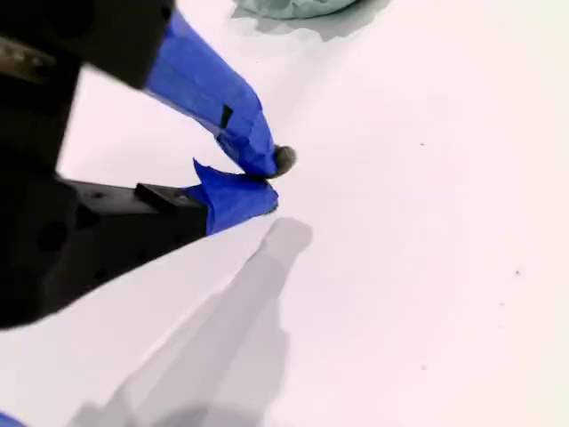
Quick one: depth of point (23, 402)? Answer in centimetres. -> I'd say 14.6 centimetres.
